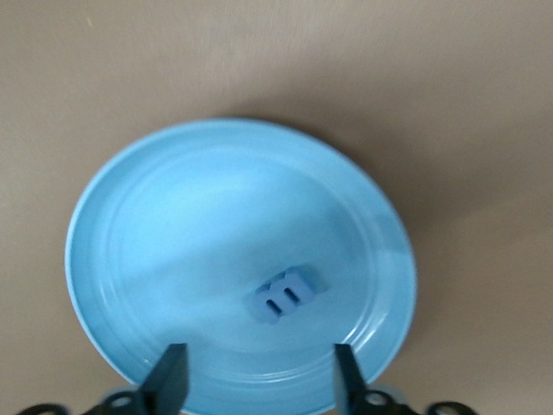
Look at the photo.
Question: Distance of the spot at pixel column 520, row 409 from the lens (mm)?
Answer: That's 256mm.

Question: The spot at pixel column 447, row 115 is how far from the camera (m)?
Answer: 0.195m.

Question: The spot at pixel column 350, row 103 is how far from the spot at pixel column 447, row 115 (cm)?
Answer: roughly 5.0cm

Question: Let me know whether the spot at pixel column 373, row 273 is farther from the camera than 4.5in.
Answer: Yes.

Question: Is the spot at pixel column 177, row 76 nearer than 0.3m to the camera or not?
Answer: Yes.

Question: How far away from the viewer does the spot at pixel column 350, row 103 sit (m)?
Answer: Roughly 0.197m.

